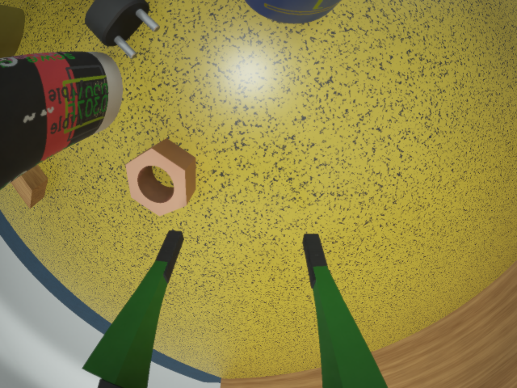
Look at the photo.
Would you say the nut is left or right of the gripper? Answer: left
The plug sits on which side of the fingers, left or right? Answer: left
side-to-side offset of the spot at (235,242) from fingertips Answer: left: 8 millimeters
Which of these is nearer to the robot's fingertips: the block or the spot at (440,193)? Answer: the spot at (440,193)
